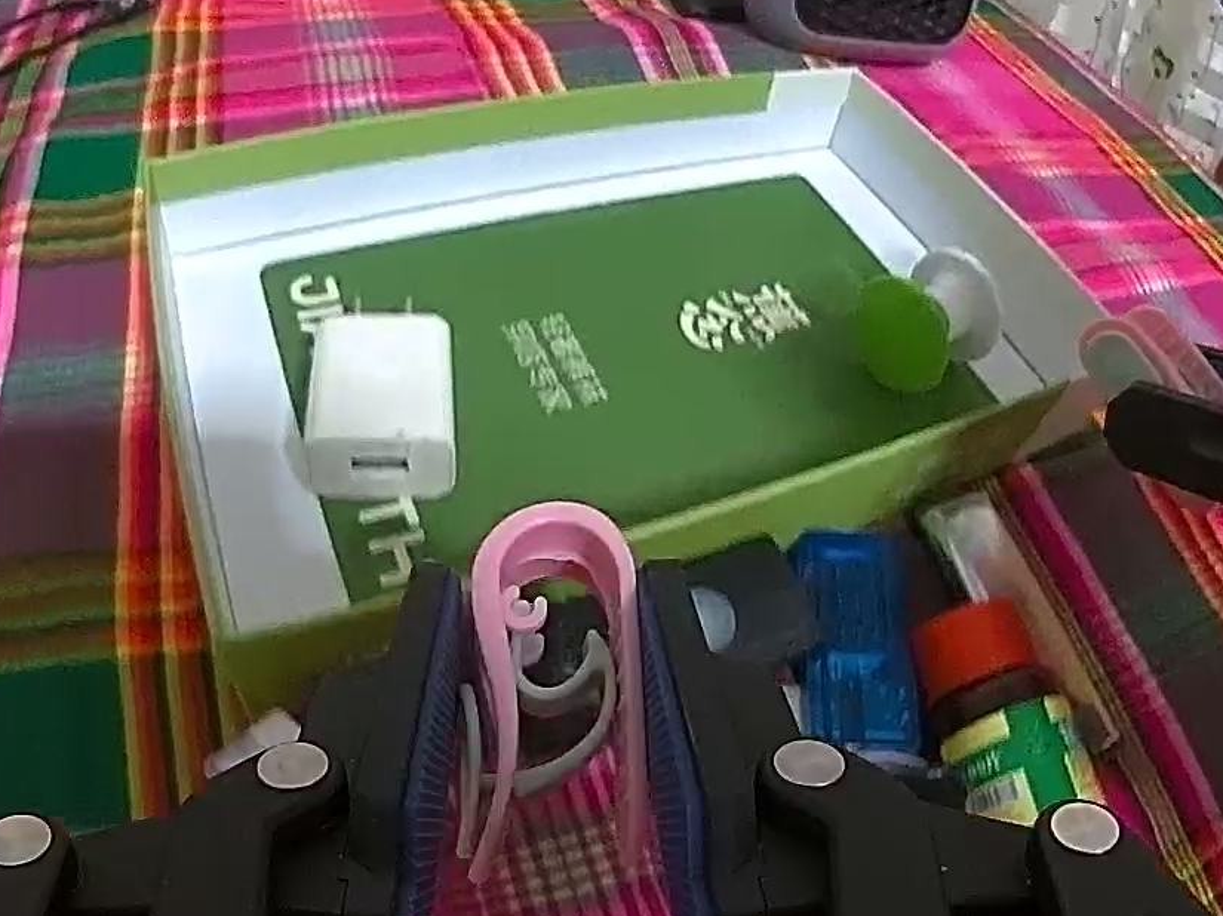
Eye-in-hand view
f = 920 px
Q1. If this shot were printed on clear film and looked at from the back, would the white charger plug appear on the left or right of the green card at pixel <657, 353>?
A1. right

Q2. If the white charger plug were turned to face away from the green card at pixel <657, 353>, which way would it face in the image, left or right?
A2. left

